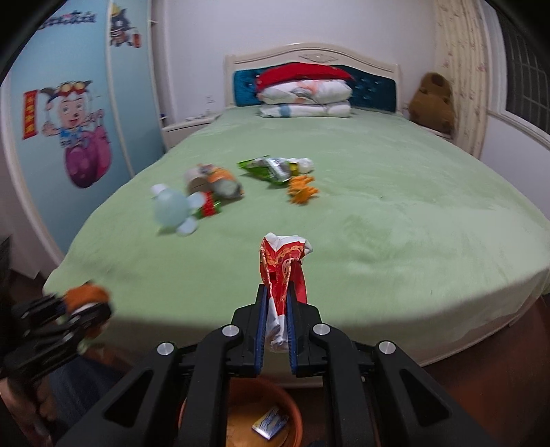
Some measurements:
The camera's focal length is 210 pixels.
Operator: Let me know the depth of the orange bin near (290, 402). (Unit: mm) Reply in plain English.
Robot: The camera is separated from the orange bin near (290, 402) by 309 mm.
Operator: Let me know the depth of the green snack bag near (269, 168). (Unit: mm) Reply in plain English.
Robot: The camera is separated from the green snack bag near (269, 168) by 429 mm.
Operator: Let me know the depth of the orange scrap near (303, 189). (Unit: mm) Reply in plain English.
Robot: The camera is separated from the orange scrap near (303, 189) by 354 mm.
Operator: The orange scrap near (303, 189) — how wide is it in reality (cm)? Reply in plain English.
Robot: The orange scrap near (303, 189) has a width of 4.5 cm.
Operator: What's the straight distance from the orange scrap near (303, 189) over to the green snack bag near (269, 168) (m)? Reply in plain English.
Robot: The orange scrap near (303, 189) and the green snack bag near (269, 168) are 0.115 m apart.
